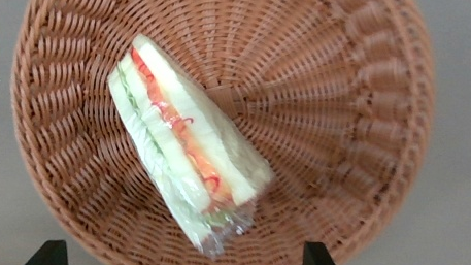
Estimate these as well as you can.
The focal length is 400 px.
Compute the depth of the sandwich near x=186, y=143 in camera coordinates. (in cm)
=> 23.5 centimeters
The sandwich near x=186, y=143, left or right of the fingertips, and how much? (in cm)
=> left 0.6 centimeters
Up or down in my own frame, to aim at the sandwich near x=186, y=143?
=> up
